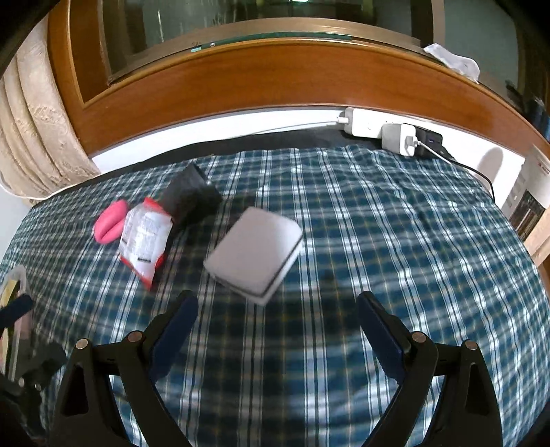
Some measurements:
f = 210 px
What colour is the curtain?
Cream or beige
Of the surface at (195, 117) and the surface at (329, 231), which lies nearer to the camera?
The surface at (329, 231)
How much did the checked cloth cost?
I can't tell the cloth's price from a photo.
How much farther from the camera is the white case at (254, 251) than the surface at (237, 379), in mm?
36 mm
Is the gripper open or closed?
Open
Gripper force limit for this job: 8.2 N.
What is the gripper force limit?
The gripper force limit is 8.2 N.
